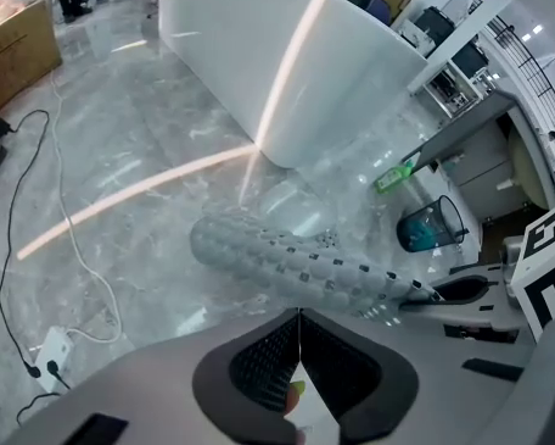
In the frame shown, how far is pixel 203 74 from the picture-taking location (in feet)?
2.438

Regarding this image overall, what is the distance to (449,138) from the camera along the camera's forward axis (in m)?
0.621

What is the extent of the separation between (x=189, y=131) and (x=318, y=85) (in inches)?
20.91

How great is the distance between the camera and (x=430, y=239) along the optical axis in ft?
2.300

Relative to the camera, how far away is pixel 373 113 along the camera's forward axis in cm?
75.3

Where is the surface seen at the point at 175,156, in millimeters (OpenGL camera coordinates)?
(-376, 238, -623)

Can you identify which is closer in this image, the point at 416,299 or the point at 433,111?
the point at 416,299

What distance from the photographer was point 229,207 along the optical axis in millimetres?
621

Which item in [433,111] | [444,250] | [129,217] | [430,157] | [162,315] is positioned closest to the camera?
[162,315]

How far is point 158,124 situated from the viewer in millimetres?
643

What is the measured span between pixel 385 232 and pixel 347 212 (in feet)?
0.778

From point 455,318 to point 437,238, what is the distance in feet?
2.667

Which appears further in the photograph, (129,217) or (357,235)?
(357,235)

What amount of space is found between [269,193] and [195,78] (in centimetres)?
76.8

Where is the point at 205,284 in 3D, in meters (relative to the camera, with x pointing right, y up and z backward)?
(-0.213, -0.181, -0.517)

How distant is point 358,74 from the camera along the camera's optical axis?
36.8 centimetres

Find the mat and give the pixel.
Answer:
[300, 260]

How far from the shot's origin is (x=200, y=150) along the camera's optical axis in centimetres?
66.1
